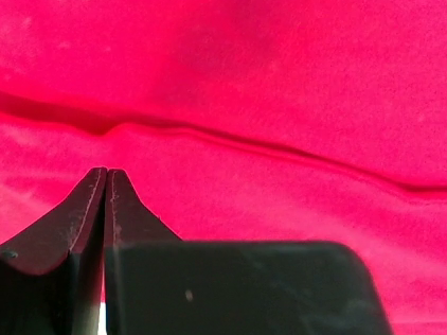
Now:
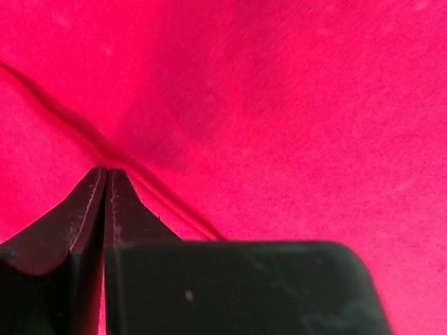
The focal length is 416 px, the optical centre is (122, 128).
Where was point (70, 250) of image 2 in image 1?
on the gripper
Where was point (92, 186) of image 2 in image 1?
on the gripper
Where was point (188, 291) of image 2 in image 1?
on the gripper
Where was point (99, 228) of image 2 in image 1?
on the gripper
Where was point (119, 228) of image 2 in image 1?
on the gripper
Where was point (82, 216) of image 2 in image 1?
on the gripper
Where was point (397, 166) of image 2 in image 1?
out of view
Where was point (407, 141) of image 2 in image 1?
out of view
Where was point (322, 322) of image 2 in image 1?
on the gripper
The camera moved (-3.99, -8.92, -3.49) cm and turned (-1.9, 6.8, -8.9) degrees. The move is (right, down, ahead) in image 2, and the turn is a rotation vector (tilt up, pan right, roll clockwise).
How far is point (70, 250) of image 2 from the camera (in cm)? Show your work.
In image 1: it moves with the camera, so can't triangulate
Estimated depth ≈ 7.5 cm
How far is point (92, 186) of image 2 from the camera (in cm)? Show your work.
In image 1: it moves with the camera, so can't triangulate
Estimated depth ≈ 11.9 cm
